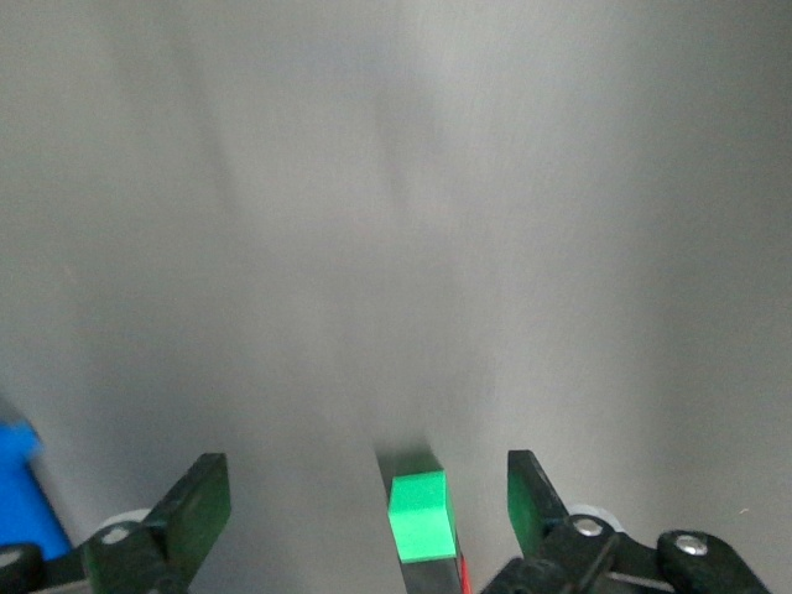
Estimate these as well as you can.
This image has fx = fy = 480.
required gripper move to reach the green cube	right by 2.1 cm, down by 6.6 cm and forward by 10.1 cm
